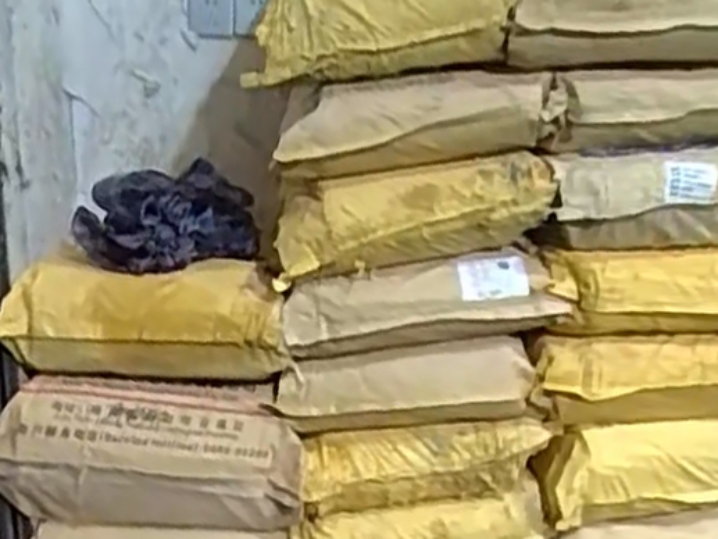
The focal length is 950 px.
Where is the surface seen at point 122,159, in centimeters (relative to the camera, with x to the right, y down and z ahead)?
(-41.4, -19.4, 168.3)

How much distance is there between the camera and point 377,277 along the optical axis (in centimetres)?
138.0

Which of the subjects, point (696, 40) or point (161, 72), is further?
point (161, 72)

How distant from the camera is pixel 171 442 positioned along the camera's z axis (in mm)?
1395

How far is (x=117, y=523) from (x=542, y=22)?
0.942 metres

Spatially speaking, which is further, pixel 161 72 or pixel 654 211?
pixel 161 72

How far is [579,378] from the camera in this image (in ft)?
4.654

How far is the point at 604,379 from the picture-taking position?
4.686 feet

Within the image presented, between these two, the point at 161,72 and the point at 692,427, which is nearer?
the point at 692,427

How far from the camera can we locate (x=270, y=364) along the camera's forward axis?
1.390 m

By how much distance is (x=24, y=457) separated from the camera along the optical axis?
136.7 centimetres

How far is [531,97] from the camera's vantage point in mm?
1328

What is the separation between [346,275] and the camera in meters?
1.377

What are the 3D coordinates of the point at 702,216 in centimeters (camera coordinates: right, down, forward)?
(51.7, -8.1, 141.1)

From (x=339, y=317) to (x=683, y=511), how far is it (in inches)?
24.25

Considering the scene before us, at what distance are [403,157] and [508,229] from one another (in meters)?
0.190

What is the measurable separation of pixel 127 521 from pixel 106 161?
62.6 centimetres

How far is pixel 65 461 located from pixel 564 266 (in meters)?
0.779

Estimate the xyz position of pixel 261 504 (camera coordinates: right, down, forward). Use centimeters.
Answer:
(-14.5, 35.3, 142.9)

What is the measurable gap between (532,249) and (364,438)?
1.252 feet

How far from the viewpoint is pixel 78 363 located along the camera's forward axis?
1371mm
